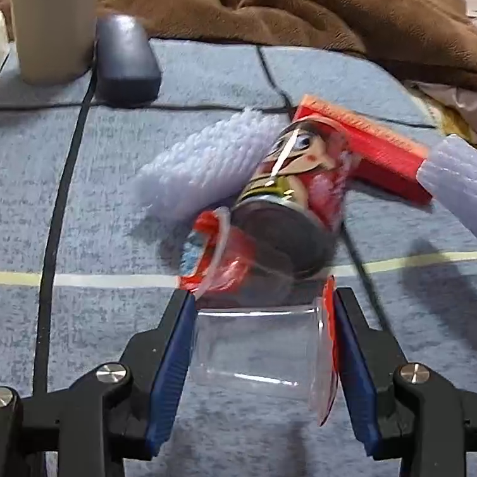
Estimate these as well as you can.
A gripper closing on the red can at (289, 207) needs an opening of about 46 mm.
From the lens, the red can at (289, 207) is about 164 mm away.
